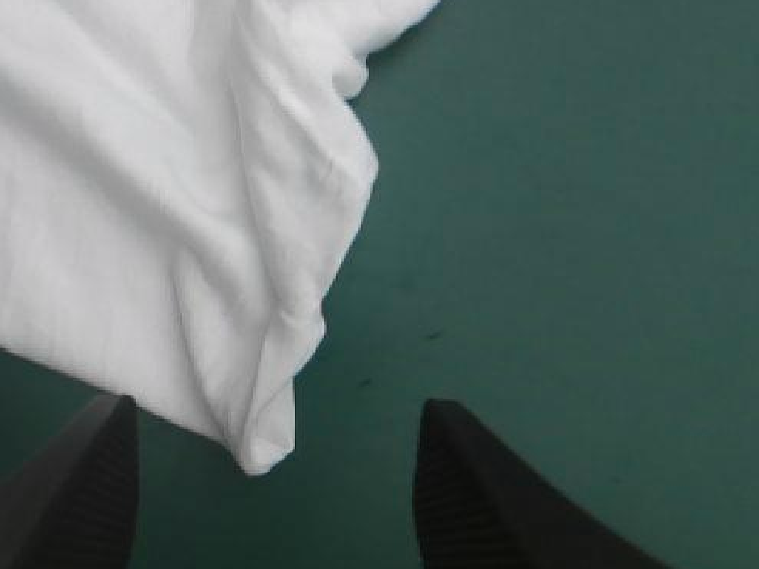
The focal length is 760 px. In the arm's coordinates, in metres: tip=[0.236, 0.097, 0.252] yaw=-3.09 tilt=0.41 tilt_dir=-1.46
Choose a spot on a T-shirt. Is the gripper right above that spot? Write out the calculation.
T-shirt: at (40, 134)
Spot straight below the gripper: (281, 365)
Offset right in the image ≈ -0.094 m
Offset up in the image ≈ 0.083 m
Image right, in the arm's axes = (cos(yaw), sin(yaw)) = (cos(-3.09), sin(-3.09)) = (-0.999, -0.052)
Image up, in the arm's axes = (-sin(yaw), cos(yaw)) = (0.052, -0.999)
Move = offset right × image right + offset up × image up = -0.094 × (-0.999, -0.052) + 0.083 × (0.052, -0.999) = (0.098, -0.078) m
New position = tip + move = (0.236, 0.097) + (0.098, -0.078) = (0.334, 0.019) m
Distance to move = √(0.098² + (-0.078)²) = 0.125 m
Lined up (within 0.02 m)? 0.125 ≥ 0.02, so no
